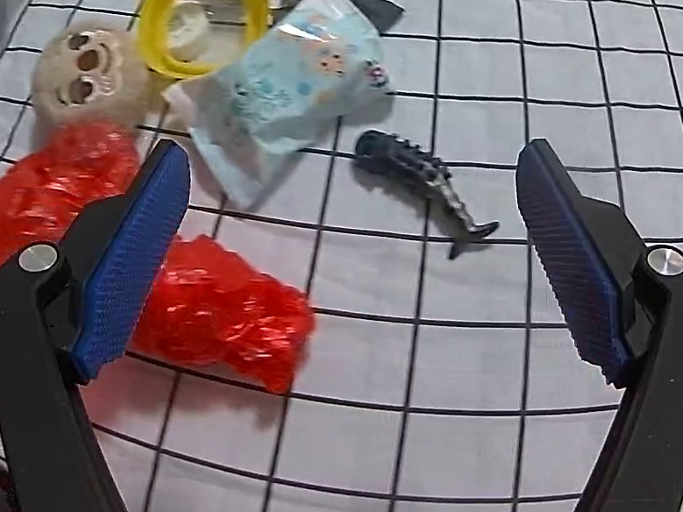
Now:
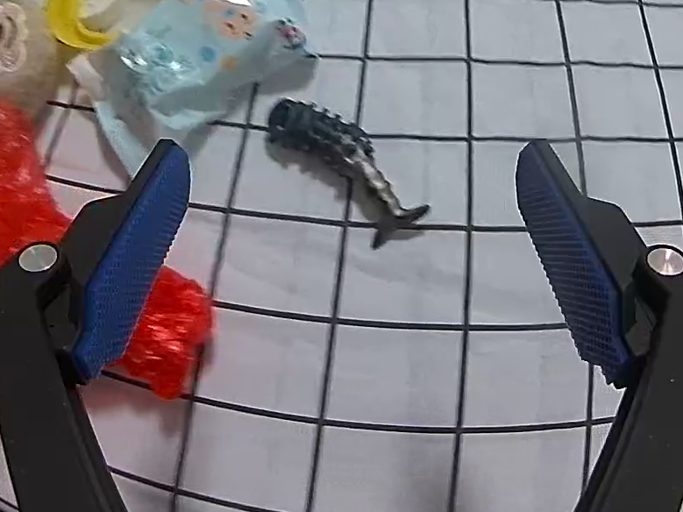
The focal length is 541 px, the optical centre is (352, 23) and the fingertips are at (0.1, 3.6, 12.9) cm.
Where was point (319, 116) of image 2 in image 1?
[402, 145]
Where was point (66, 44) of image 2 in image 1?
[157, 72]
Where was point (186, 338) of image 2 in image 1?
[293, 338]
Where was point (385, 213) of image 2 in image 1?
[460, 229]
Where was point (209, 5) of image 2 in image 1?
[305, 45]
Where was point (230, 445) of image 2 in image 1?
[322, 435]
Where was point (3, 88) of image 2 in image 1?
[101, 111]
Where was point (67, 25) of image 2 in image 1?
[156, 55]
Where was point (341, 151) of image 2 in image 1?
[424, 175]
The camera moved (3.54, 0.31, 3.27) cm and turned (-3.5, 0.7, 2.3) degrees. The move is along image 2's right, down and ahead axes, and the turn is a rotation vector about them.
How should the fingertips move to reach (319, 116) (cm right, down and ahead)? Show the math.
Match in image 1: (402, 145)
Lens distortion: small
Corrected for the turn = (402, 145) rotated by (3.5, -0.7, -2.3) degrees = (399, 109)
Disparity in x = 399 - 319 = 80 px
Pixels from centre = 399 - 352 = 47 px
Depth = (focal length · move right - pixels from centre · move ahead) / disparity = (541 · 3.54 - 47 · 3.27) / 80 = (1915.14 - 153.69) / 80 = 1761.45 / 80 = 22.0 cm
Right of the camera = (x - centre x) · depth / focal length = (319 - 352) · 22.0 / 541 = -1.3 cm
Down from the camera = (y - centre y) · depth / focal length = (116 - 23) · 22.0 / 541 = 3.8 cm
From the fingertips = (right, down, depth) - fingertips = (-1.3, 3.8, 22.0) - (0.1, 3.6, 12.9) = (-1.4, 0.2, 9.1) cm
Would closing now pinch that exact spot? no
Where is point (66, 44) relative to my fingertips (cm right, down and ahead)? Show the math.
Match in image 1: (157, 72)
Lens distortion: too large to triangulate
Depth ≈ 23.7 cm
Right of the camera ≈ -14.0 cm
Down from the camera ≈ 1.0 cm
From the fingertips = (right, down, depth) - fingertips = (-14.0, 1.0, 23.7) - (0.1, 3.6, 12.9) = (-14.1, -2.6, 10.8) cm
Would closing now pinch that exact spot? no
